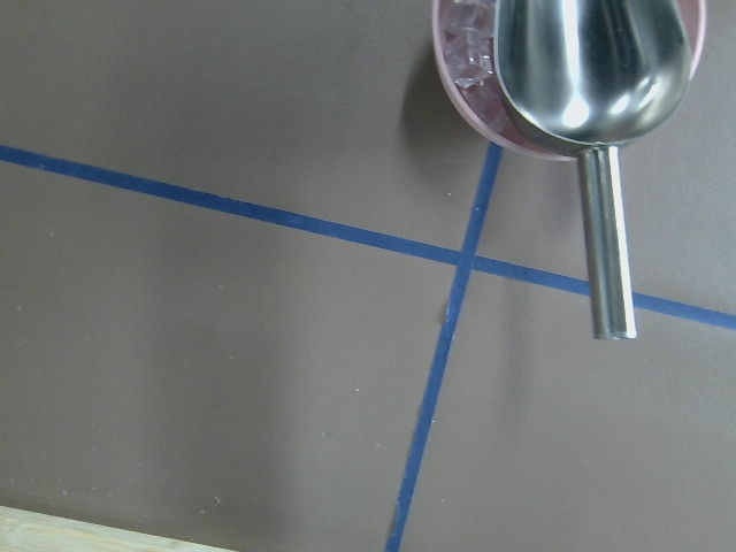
Q: Please tell me the depth of the point at (77,321) as seen from the camera.
(A) 14 in
(B) 21 in
(C) 49 in
(D) 32 in
A: A
Q: Camera distance of the point at (254,404)?
(A) 14 in
(B) 9 in
A: A
Q: The point at (304,375) — depth?
(A) 14 in
(B) 30 in
(C) 7 in
A: A
